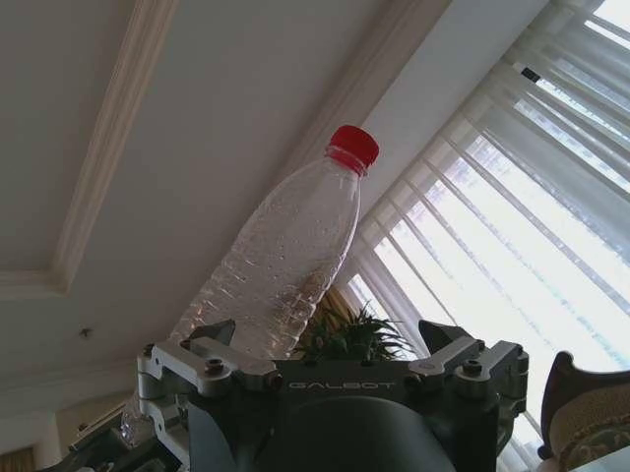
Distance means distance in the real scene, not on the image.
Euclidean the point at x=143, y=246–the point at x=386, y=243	1.61 m.
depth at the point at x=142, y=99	1.50 m.
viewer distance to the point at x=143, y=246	2.14 m.
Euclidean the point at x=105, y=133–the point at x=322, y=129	1.03 m.
